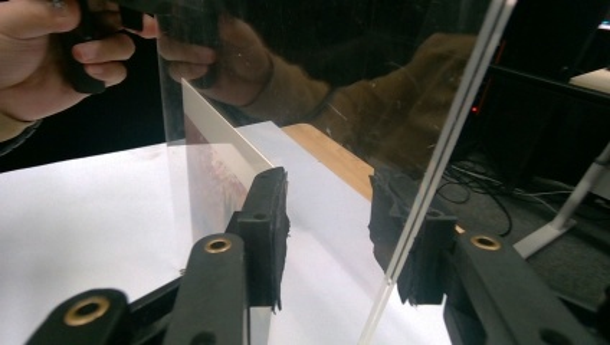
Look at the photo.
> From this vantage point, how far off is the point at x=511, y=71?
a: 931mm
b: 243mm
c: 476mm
a
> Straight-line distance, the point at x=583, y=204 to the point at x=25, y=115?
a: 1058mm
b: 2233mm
b
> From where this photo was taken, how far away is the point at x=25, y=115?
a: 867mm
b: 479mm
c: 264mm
c
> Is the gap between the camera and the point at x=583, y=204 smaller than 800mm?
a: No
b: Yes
a
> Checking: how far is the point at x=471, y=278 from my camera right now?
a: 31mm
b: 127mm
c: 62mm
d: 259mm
c
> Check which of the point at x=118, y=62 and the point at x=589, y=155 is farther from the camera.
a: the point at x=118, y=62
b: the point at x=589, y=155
b
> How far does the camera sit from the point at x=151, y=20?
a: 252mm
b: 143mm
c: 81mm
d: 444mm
a
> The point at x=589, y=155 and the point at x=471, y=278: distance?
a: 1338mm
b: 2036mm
b
